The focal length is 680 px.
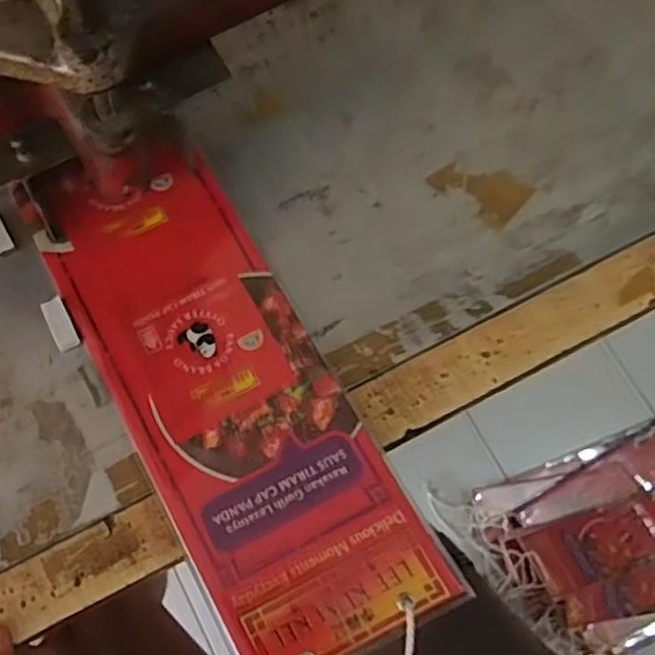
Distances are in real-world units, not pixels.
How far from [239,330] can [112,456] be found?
0.094 m

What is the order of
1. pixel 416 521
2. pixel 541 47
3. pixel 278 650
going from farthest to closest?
pixel 541 47 > pixel 416 521 > pixel 278 650

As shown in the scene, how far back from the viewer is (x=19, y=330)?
0.345 metres

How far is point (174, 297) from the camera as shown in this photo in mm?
364

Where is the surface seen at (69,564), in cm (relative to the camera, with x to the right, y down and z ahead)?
(-12.8, 11.8, 31.4)

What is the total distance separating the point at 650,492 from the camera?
1.287 metres

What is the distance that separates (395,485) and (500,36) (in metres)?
0.282

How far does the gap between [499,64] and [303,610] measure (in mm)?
334

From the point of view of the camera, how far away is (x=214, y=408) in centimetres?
34.4

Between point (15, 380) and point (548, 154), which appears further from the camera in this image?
point (548, 154)

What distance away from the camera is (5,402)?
0.334 m

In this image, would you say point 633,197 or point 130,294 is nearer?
point 130,294

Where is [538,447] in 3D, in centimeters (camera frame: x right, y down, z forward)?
(37.1, 22.6, 132.6)

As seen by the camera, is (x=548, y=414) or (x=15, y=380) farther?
(x=548, y=414)

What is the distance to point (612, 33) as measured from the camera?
1.510 ft

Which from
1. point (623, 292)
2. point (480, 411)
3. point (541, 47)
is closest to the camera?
point (623, 292)

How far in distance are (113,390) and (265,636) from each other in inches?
5.60

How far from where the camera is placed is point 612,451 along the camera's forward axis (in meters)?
1.322

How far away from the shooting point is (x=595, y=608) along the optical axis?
1.177m

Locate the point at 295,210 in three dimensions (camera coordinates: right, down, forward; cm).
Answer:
(-2.1, -6.5, 40.0)

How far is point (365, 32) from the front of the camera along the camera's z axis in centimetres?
44.3

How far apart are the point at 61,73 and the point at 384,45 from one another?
0.244 meters

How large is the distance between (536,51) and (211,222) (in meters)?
0.222
